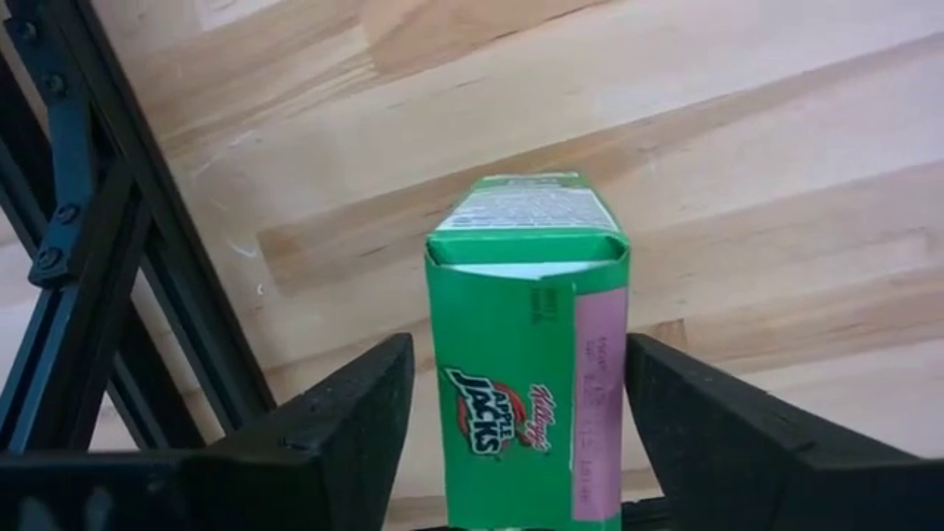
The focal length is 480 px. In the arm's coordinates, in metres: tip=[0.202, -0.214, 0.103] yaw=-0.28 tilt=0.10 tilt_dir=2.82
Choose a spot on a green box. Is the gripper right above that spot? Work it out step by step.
Green box: at (528, 245)
Where the gripper would land: (520, 353)
Gap right in the image ≈ 0.001 m
Gap up in the image ≈ 0.028 m
Image right, in the arm's axes = (cos(yaw), sin(yaw)) = (cos(-0.28), sin(-0.28)) = (0.961, -0.276)
Image up, in the arm's axes = (-sin(yaw), cos(yaw)) = (0.276, 0.961)
Move = gap right * image right + gap up * image up = 0.001 * (0.961, -0.276) + 0.028 * (0.276, 0.961) = (0.009, 0.027) m
Goal = tip + move = (0.202, -0.214) + (0.009, 0.027) = (0.211, -0.187) m
Length of the move = sqrt(0.009^2 + 0.027^2) = 0.028 m
Lined up (within 0.02 m)? 0.028 >= 0.02, so no
